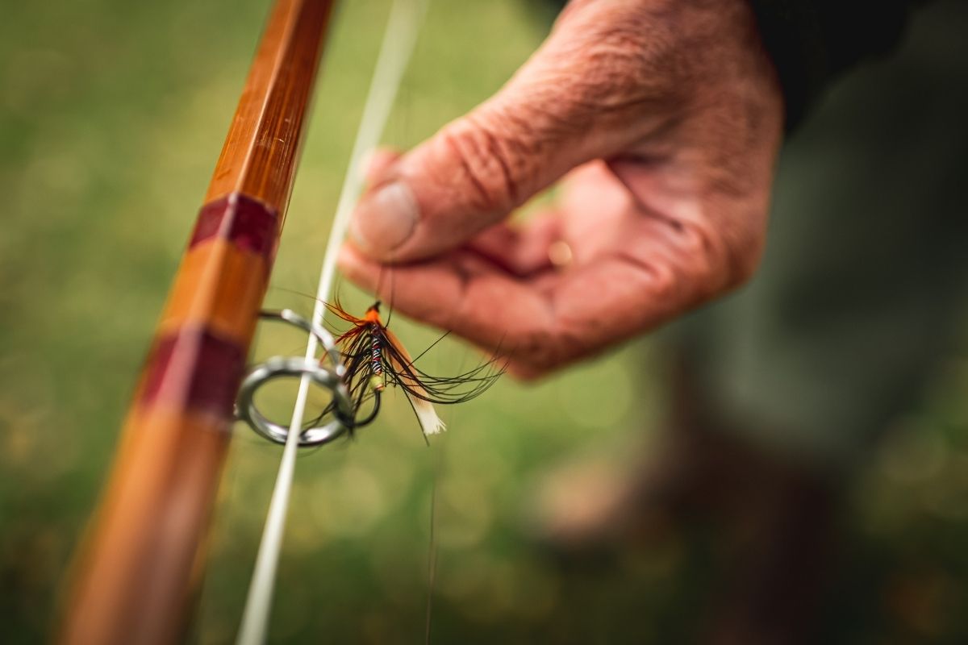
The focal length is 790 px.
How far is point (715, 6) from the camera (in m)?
0.184
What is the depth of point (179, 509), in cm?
10.6
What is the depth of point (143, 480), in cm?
10.5
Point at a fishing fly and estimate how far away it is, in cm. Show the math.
Position in the image: (398, 370)
Edges: (335, 343), (469, 399)
Apparent size = √((469 − 335)² + (399 − 343)²) = 145 px
Physical size ≈ 2.8 cm
Distance = focal length × physical size / apparent size = 790 × 2.8 / 145 = 15.3 cm
